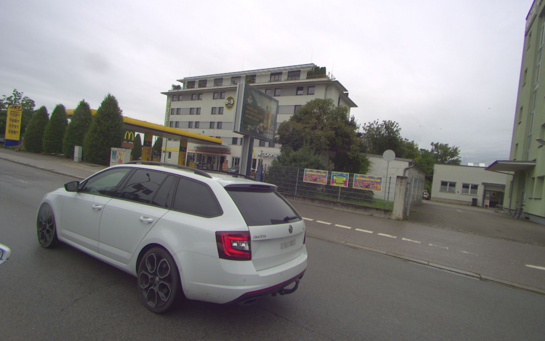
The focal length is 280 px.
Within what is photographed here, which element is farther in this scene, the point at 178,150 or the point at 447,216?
the point at 178,150

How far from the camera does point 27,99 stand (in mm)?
42951

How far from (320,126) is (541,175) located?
14746mm

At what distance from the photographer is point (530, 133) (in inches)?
902

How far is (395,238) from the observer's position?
8.51 meters

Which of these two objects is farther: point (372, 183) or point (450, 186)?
point (450, 186)

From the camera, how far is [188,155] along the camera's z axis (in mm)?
57444

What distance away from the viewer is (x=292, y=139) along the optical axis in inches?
646

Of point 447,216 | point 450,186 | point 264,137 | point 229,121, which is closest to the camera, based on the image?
point 447,216

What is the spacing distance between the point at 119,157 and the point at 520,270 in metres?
23.3

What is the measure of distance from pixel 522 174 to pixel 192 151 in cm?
5018

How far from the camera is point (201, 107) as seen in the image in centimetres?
5585

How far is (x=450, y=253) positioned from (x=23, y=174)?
1851 centimetres

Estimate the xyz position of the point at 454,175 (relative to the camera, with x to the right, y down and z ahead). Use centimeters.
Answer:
(2546, -40, 3944)

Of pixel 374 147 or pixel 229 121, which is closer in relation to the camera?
pixel 374 147

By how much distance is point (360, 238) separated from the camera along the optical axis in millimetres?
8169

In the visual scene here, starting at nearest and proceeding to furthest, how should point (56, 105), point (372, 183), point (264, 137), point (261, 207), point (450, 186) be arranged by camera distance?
point (261, 207)
point (372, 183)
point (264, 137)
point (56, 105)
point (450, 186)

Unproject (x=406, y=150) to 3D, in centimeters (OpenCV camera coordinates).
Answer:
(1711, -345, 3624)

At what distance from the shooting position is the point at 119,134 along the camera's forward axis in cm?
2565

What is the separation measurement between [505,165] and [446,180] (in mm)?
19893

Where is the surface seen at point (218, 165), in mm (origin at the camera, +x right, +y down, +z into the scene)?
(-10489, -2347, 53065)

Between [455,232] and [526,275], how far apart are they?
3.71m

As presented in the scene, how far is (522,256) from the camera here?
25.2ft
